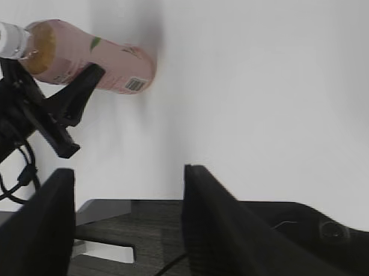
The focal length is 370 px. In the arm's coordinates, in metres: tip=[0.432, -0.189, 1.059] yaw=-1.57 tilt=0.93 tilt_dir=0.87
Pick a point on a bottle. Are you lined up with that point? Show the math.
Bottle: pixel (88, 56)
Spot straight below the gripper: (354, 170)
Offset right in the picture: about -0.204 m
Offset up in the picture: about 0.117 m
Picture right, in the arm's axes = (cos(yaw), sin(yaw)) = (cos(-1.57), sin(-1.57)) = (0.001, -1.000)
Picture up, in the arm's axes = (-sin(yaw), cos(yaw)) = (1.000, 0.001)
Move = offset right * picture right + offset up * picture up = -0.204 * (0.001, -1.000) + 0.117 * (1.000, 0.001) = (0.117, 0.204) m
Target = tip + move = (0.432, -0.189) + (0.117, 0.204) = (0.549, 0.015) m
Length of the move = sqrt(0.117^2 + 0.204^2) = 0.235 m
Lined up (within 0.02 m)? 0.235 >= 0.02, so no
